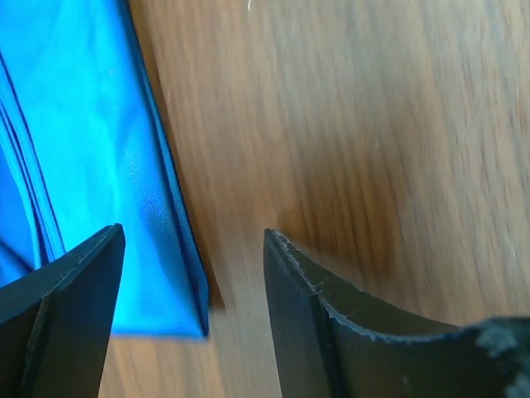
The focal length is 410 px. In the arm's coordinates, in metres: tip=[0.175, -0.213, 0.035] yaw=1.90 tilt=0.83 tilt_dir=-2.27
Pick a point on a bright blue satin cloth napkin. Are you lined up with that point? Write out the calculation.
Bright blue satin cloth napkin: at (5, 10)
Spot straight below the gripper: (219, 222)
Offset right in the image ≈ -0.110 m
Offset up in the image ≈ 0.092 m
Image right, in the arm's axes = (cos(yaw), sin(yaw)) = (cos(1.90), sin(1.90)) = (-0.323, 0.946)
Image up, in the arm's axes = (-sin(yaw), cos(yaw)) = (-0.946, -0.323)
Move = offset right × image right + offset up × image up = -0.110 × (-0.323, 0.946) + 0.092 × (-0.946, -0.323) = (-0.052, -0.134) m
Goal = tip + move = (0.175, -0.213) + (-0.052, -0.134) = (0.123, -0.347) m
Distance to move = √((-0.052)² + (-0.134)²) = 0.144 m
Lined up (within 0.02 m)? 0.144 ≥ 0.02, so no
